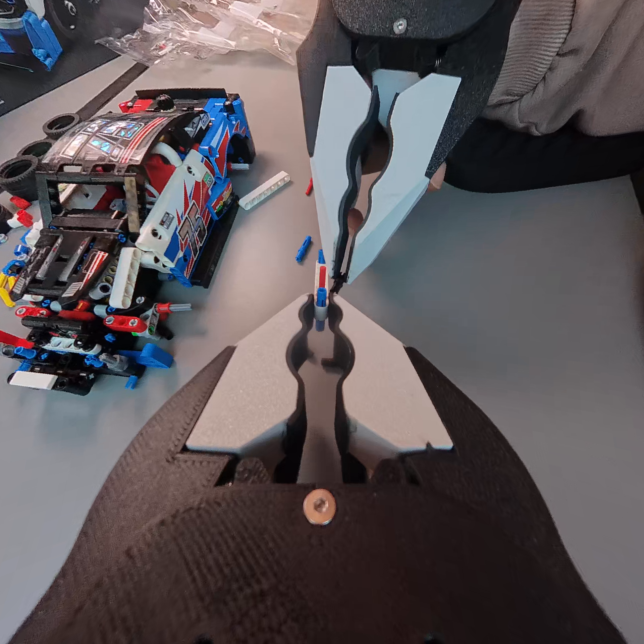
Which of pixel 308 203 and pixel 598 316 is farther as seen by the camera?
pixel 308 203

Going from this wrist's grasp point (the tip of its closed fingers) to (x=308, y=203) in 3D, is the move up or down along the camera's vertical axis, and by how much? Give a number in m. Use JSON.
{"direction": "up", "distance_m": 0.092}

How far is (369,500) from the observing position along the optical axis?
51mm

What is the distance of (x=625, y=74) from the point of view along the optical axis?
7.06 inches

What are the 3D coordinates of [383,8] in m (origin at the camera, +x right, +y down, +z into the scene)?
(0.027, -0.137, 0.119)

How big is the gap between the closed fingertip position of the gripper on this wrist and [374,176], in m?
0.17

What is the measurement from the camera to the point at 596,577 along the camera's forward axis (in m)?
0.12

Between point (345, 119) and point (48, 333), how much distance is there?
0.710 ft

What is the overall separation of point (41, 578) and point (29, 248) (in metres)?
0.25

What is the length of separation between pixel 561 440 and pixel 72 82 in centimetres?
69.6

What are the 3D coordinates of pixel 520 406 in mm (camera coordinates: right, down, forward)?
(112, 47, 152)

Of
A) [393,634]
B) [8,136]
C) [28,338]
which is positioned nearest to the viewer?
[393,634]

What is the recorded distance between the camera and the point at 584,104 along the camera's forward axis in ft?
0.65

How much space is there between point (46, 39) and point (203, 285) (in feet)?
1.57

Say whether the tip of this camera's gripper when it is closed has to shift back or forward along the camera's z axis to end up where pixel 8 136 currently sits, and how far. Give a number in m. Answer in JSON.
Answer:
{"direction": "forward", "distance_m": 0.186}

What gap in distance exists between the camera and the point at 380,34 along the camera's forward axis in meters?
0.12

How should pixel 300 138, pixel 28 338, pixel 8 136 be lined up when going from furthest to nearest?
pixel 8 136
pixel 300 138
pixel 28 338

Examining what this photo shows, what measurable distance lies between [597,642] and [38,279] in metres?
0.25

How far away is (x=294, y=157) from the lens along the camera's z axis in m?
0.27

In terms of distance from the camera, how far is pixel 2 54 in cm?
34.2

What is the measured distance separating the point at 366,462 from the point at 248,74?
0.49 meters

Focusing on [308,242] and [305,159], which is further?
[305,159]

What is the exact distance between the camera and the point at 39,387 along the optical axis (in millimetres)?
152

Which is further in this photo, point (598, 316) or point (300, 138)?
point (300, 138)

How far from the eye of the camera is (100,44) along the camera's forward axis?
40.6 cm

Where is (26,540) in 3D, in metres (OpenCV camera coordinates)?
(-0.153, 0.113, 0.140)

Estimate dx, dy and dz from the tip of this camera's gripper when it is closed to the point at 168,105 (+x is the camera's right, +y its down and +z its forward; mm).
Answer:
(-131, -170, 77)
